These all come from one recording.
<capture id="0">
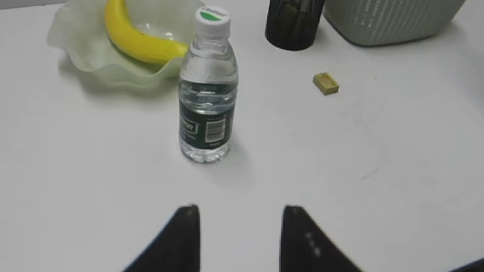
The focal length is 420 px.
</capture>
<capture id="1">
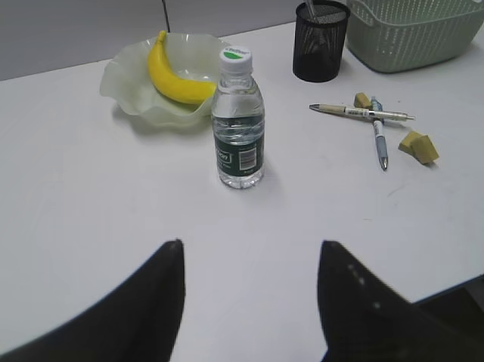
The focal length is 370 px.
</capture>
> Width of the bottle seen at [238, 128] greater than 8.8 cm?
no
